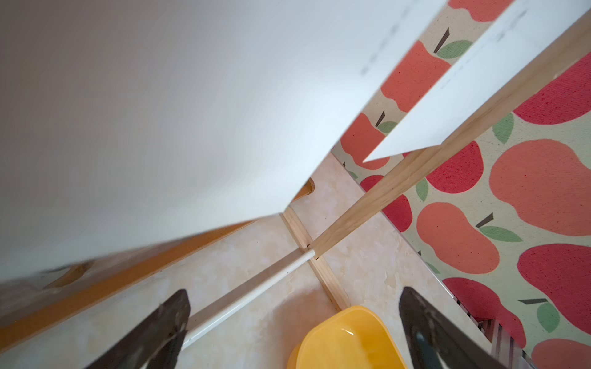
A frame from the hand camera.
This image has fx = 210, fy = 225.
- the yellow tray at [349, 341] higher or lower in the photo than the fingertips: lower
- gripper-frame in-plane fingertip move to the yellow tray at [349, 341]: right 4 inches, then down 11 inches
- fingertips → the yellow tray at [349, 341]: 13 inches
